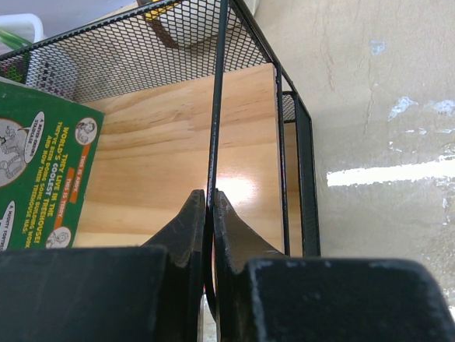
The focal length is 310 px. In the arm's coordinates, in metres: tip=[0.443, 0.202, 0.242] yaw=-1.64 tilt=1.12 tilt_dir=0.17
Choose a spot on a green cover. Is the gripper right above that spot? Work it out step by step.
Green cover: pixel (27, 145)
Spot straight below the gripper: (248, 202)
Error right in the image ≈ -0.128 m
Error up in the image ≈ 0.036 m
Image right, in the arm's axes = (cos(yaw), sin(yaw)) = (cos(-1.64), sin(-1.64)) = (-0.069, -0.998)
Image up, in the arm's axes = (-sin(yaw), cos(yaw)) = (0.998, -0.069)
Move = error right × image right + error up × image up = -0.128 × (-0.069, -0.998) + 0.036 × (0.998, -0.069) = (0.045, 0.125) m
Target = tip + move = (0.443, 0.202) + (0.045, 0.125) = (0.488, 0.327) m
Distance to move = √(0.045² + 0.125²) = 0.133 m
Lined up (within 0.02 m)? 0.133 ≥ 0.02, so no
